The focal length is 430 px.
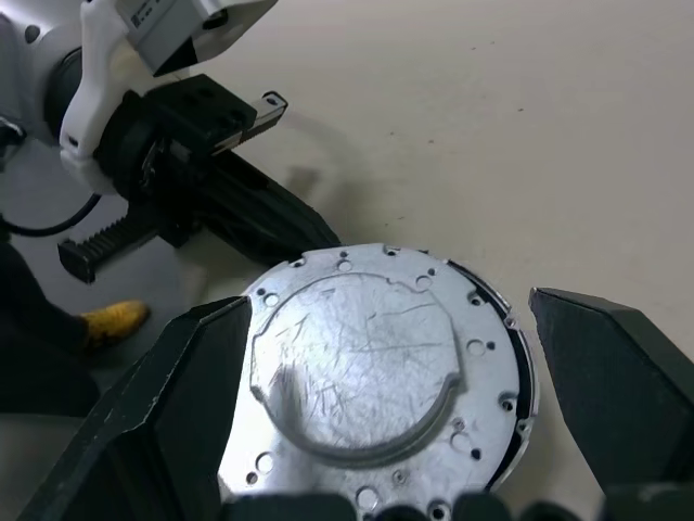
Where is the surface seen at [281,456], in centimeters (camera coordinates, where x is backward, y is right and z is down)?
(-10.4, -1.5, 4.8)

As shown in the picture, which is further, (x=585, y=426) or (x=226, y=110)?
(x=226, y=110)

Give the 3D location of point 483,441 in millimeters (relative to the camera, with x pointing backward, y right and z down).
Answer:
(-107, 36, 46)

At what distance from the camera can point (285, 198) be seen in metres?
0.17

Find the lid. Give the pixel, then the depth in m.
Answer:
[369,358], 0.119 m

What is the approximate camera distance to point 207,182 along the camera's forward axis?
166 mm

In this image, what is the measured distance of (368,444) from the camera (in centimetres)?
9.9

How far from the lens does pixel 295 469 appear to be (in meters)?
0.10

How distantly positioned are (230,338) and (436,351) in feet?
0.18

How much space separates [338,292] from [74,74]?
0.14 m

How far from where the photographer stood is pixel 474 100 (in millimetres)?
259

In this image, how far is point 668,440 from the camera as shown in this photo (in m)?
0.06

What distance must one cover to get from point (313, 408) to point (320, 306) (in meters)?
0.03

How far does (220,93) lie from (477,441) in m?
0.15

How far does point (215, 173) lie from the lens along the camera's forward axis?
167 millimetres

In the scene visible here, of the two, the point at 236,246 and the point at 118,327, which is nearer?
the point at 236,246

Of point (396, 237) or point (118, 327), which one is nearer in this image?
point (396, 237)

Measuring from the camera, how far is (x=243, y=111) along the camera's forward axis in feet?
0.56
